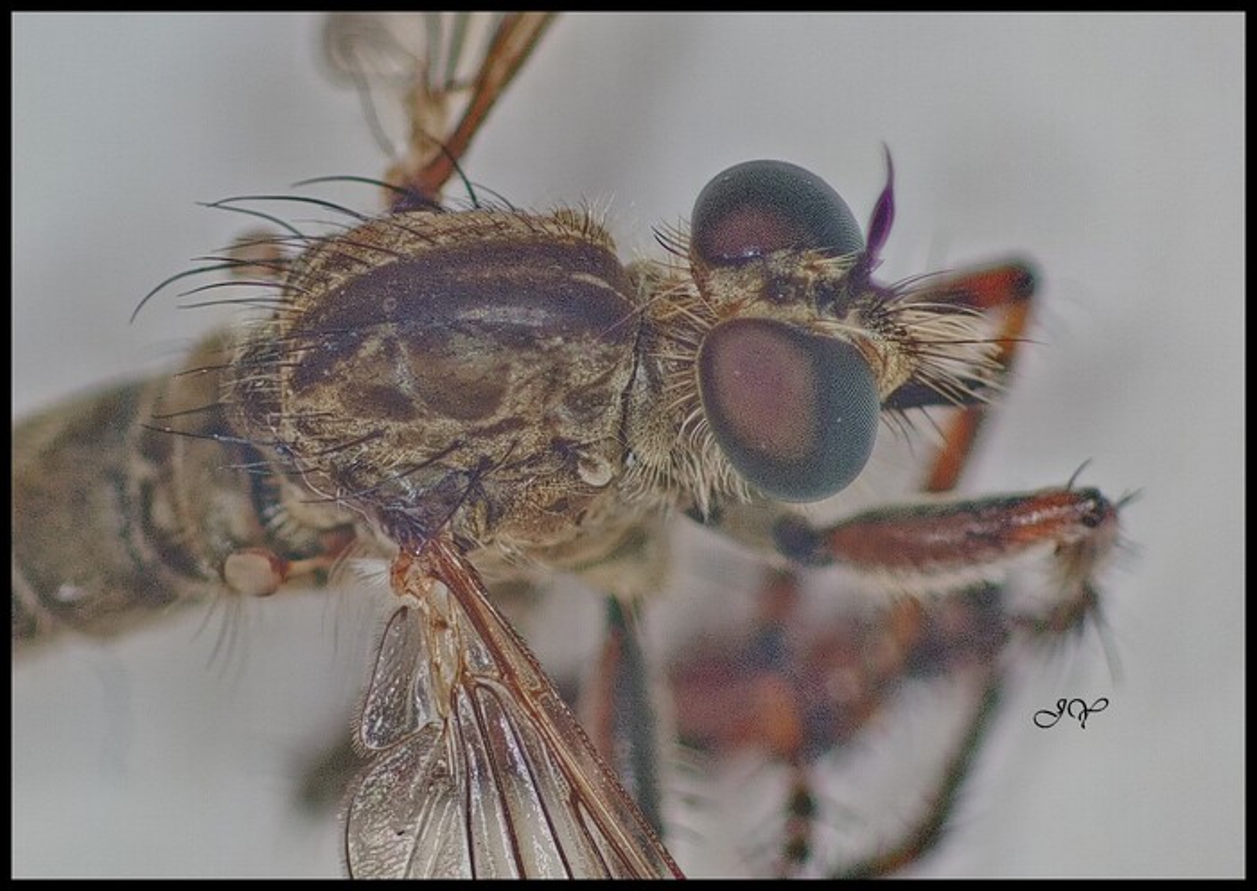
what depth is the robber fly at
Reply in plain English.
Depth: 2.1 cm.
Quick one: depth of pixel (92, 282)? Reply in plain English.
That's 2.8 cm.
Distance of pixel (390, 502) from the lens? Reply in plain English.
Approximately 2.0 cm.
